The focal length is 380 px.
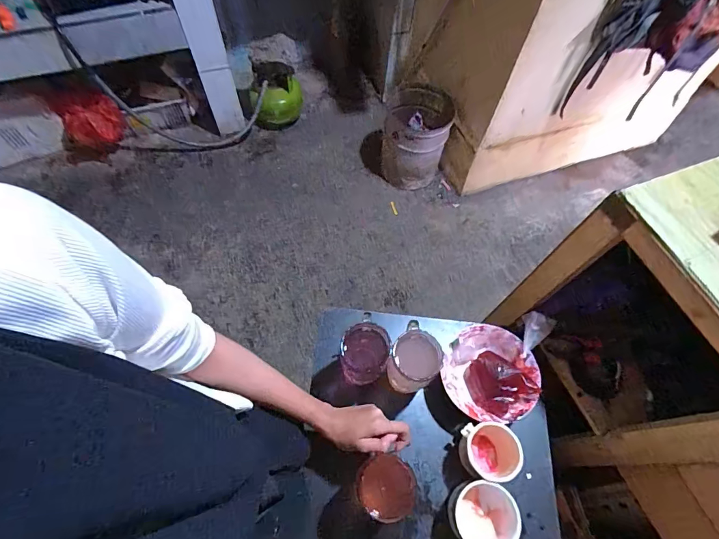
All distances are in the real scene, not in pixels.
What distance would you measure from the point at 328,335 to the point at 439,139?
89.1cm

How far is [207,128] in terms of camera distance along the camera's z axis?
172.5cm

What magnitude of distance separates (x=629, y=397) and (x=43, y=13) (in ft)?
6.181

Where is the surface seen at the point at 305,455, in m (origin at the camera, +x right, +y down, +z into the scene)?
(-0.079, 0.272, 0.564)

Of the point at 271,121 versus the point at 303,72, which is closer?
the point at 271,121

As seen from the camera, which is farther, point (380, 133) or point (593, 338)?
point (380, 133)

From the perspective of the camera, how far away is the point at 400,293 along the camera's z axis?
58.74 inches

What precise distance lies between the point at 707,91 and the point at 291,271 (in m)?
2.445

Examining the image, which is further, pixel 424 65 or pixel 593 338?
pixel 424 65

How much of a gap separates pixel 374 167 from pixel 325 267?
1.773 feet

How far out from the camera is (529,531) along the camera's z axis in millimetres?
568

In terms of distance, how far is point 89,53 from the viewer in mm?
1333

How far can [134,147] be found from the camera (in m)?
1.618

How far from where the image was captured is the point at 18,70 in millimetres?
1266

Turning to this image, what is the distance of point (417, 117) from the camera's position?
160.6 centimetres

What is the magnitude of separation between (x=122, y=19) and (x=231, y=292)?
0.941 m

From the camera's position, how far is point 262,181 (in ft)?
5.611

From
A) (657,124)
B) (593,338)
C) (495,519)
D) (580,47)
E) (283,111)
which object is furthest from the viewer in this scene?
(657,124)

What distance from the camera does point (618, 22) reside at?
1269 mm

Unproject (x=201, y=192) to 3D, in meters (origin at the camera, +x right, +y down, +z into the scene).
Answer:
(-0.691, -0.337, 1.689)

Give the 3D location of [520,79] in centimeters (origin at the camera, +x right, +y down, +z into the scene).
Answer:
(58.1, -68.8, 139.1)

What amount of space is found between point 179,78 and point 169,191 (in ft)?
1.469

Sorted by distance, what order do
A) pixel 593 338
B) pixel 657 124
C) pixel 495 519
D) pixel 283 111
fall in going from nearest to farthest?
pixel 495 519
pixel 593 338
pixel 283 111
pixel 657 124
